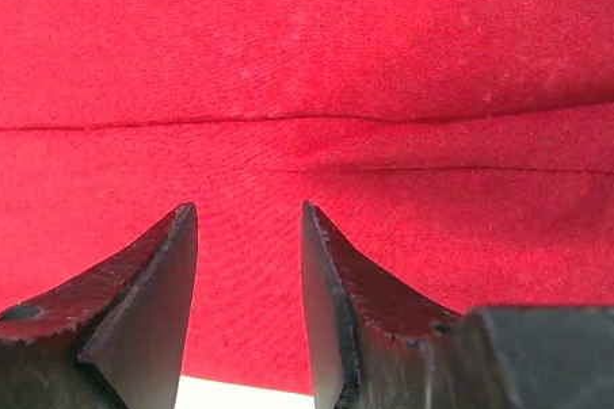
The red cloth at <377, 25> appears at a camera distance of 16.0 centimetres.
The lateral correction needed for the red cloth at <377, 25> is to the right.
